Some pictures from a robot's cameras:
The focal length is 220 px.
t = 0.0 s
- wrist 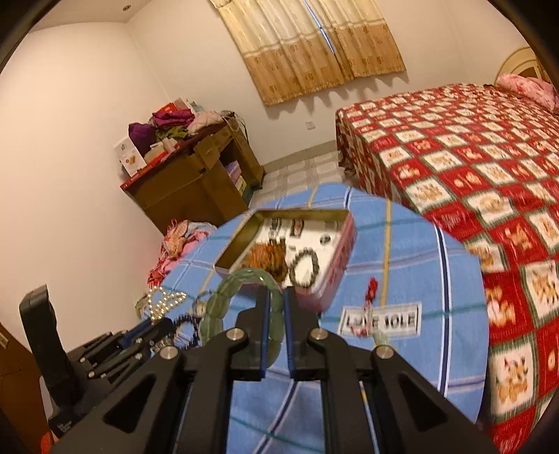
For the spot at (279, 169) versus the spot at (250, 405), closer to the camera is the spot at (250, 405).
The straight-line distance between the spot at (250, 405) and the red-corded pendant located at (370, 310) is 7in.
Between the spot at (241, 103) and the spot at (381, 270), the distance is 86in.
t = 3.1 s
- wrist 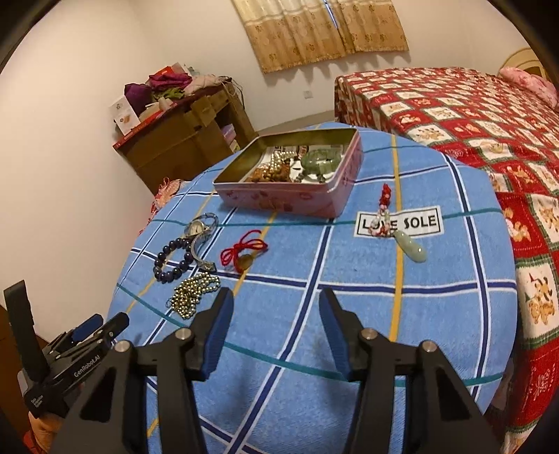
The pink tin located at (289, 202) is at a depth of 10in.
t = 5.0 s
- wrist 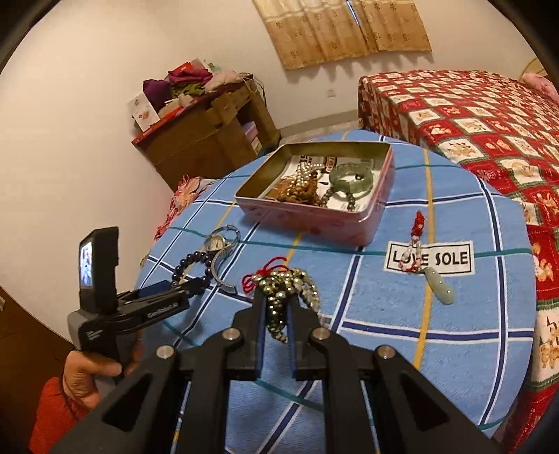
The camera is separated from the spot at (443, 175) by 8in.
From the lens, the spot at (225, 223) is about 14in away.
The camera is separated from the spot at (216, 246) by 12in.
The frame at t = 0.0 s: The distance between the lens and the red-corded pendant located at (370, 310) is 9in.
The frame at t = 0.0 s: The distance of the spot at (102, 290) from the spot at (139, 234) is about 20in.
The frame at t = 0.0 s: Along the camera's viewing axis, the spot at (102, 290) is 36in out.
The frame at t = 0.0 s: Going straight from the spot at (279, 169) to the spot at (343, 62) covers 54in.
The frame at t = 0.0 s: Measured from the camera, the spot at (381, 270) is 10in away.
